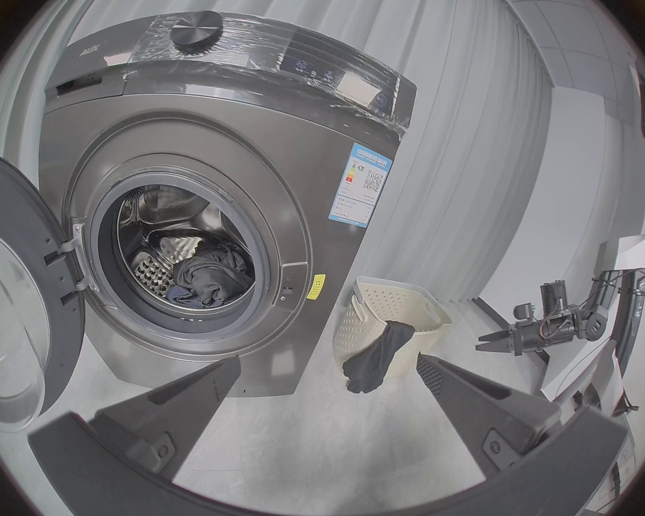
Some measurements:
Work out how far the cream laundry basket near (x=404, y=308) is from the black garment near (x=376, y=352). -> 41.1 centimetres
Estimate the camera's range to the black garment near (x=376, y=352). -> 50.1 centimetres
Depth ordering question: the cream laundry basket near (x=404, y=308) in front of the grey front-loading washing machine near (x=216, y=132) relative to the camera? True or false? -> false
What's the additional depth of the point at (x=464, y=188) compared with the point at (x=195, y=245)? -> 35.8 centimetres
What's the distance to the point at (x=319, y=174) from the camera position? -> 23.4 centimetres
